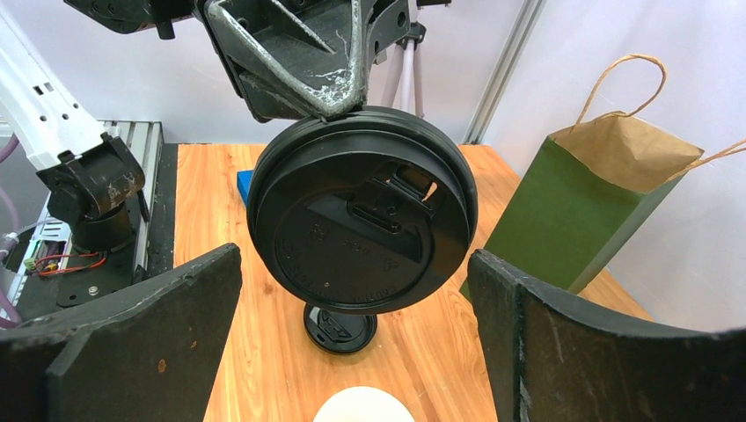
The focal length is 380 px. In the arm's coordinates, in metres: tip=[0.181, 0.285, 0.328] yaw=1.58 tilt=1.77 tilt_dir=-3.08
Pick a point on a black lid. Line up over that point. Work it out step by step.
Black lid: pixel (362, 220)
Spot straight below the gripper: (354, 254)
Offset right in the image ≈ -0.001 m
Offset up in the image ≈ -0.005 m (measured parallel to the ground, though from here the point appears above the landing spot)
Image right, in the arm's axes = (cos(yaw), sin(yaw)) = (cos(1.58), sin(1.58)) = (-0.009, 1.000)
Image up, in the arm's axes = (-sin(yaw), cos(yaw)) = (-1.000, -0.009)
Move = offset right · image right + offset up · image up = -0.001 · (-0.009, 1.000) + (-0.005) · (-1.000, -0.009) = (0.005, -0.001) m
New position = tip + move = (0.181, 0.285) + (0.005, -0.001) = (0.186, 0.284) m
Length of the move = √(0.005² + (-0.001)²) = 0.005 m
Lined up before the move (within 0.02 m)? 0.005 < 0.02, so yes
